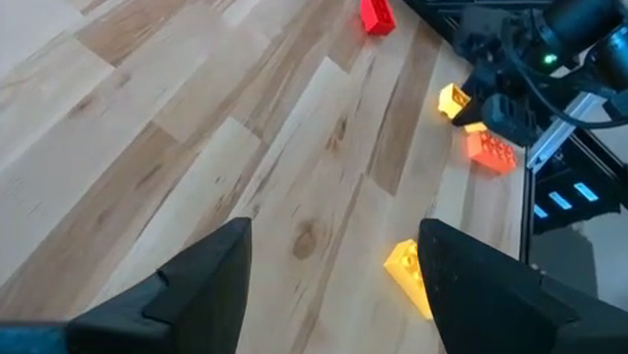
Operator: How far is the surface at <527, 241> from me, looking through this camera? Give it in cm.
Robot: 51.4cm
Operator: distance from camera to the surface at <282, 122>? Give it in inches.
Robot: 14.9in
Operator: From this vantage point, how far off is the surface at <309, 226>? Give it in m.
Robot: 0.350m
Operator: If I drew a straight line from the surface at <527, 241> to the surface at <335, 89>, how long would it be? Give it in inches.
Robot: 11.6in
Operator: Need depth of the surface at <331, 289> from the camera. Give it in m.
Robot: 0.338m
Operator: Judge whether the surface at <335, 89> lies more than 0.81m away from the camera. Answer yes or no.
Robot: No
